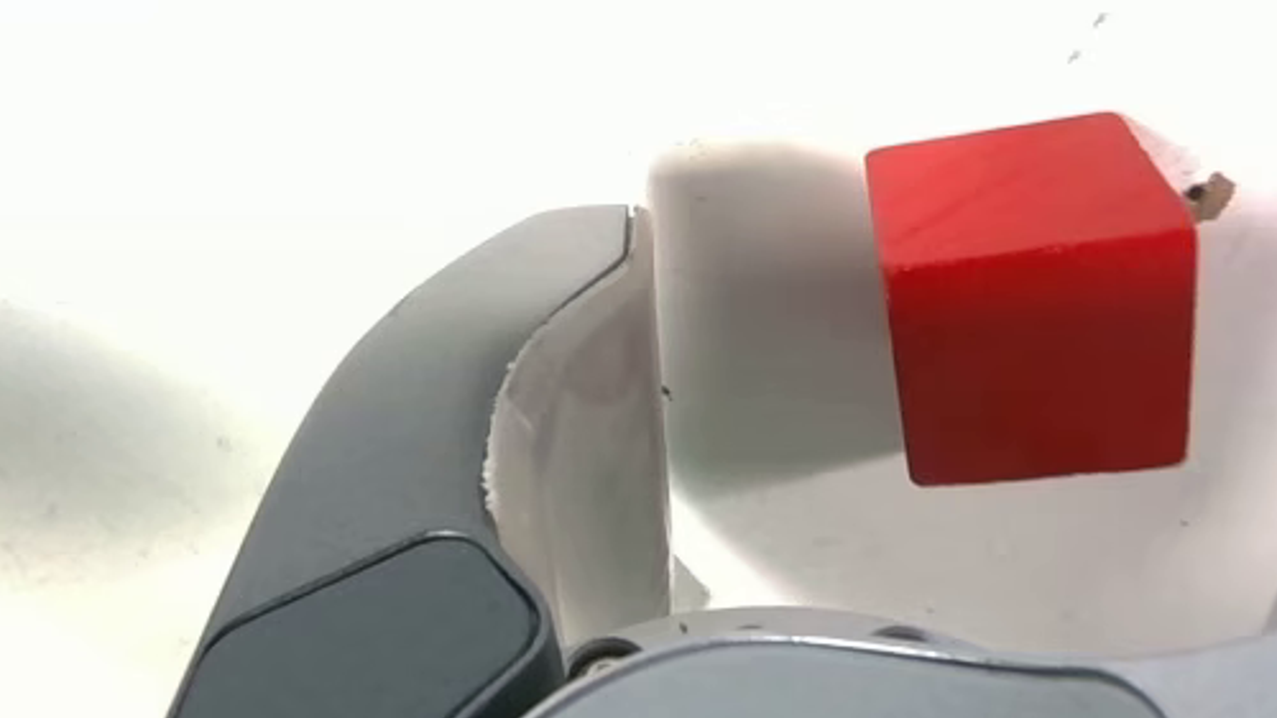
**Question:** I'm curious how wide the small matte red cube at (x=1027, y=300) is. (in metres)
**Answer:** roughly 0.039 metres

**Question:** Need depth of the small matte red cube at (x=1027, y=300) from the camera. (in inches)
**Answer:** About 5.2 inches from the camera.

